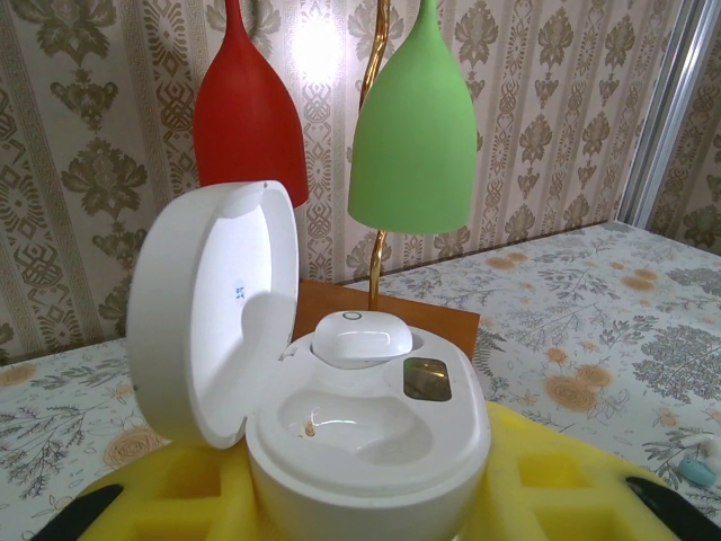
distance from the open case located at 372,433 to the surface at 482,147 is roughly 599 mm
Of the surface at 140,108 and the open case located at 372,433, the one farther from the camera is the surface at 140,108.
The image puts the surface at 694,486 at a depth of 313 mm.
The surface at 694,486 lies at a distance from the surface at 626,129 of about 629 mm.
